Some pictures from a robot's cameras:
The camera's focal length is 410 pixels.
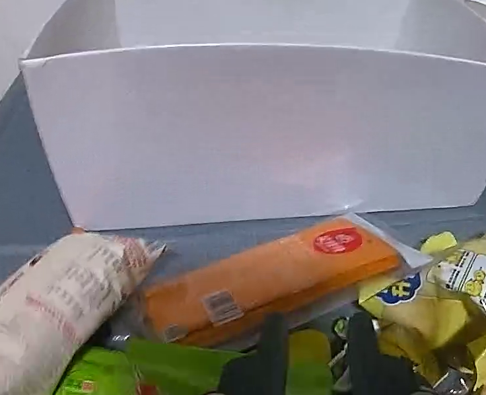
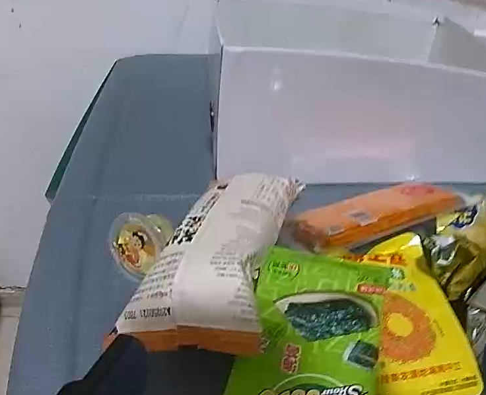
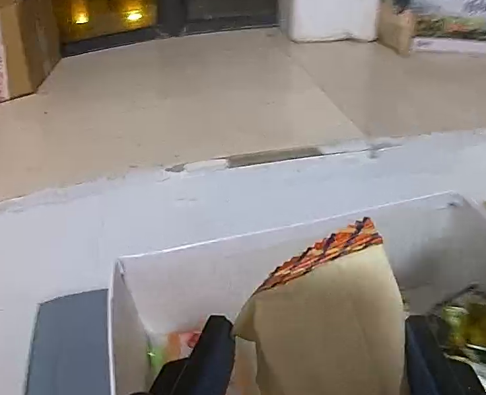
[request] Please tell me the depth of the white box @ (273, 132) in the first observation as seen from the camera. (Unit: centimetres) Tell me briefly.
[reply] Looks like 20.4 centimeters.
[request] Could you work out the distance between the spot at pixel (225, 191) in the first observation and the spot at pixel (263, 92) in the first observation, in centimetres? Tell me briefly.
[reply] Estimated: 6.8 centimeters.
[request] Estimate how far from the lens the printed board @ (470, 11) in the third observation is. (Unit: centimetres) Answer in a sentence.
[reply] It's 60.3 centimeters away.
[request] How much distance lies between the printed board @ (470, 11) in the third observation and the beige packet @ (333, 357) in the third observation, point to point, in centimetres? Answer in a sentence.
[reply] It comes to 74.2 centimeters.
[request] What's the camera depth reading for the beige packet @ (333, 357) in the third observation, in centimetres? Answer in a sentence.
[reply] The camera is 10.2 centimeters from the beige packet @ (333, 357) in the third observation.
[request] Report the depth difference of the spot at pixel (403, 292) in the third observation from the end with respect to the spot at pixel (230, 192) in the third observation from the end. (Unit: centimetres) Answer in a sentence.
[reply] That's about -5.2 centimeters.
